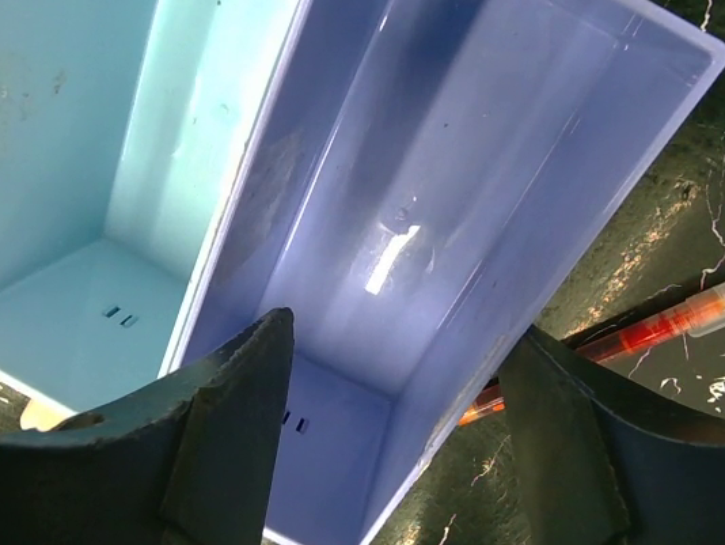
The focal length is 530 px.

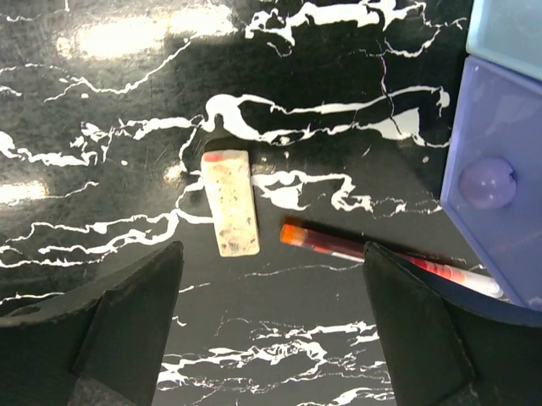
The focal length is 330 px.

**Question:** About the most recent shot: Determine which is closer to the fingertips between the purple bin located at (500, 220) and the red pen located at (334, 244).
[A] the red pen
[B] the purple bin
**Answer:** A

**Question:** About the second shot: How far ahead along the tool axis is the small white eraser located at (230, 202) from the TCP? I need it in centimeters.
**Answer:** 1.8 centimeters

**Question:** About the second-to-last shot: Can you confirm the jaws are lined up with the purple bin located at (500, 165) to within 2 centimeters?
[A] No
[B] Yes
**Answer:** A

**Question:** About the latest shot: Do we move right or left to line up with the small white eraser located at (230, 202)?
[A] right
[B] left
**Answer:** B

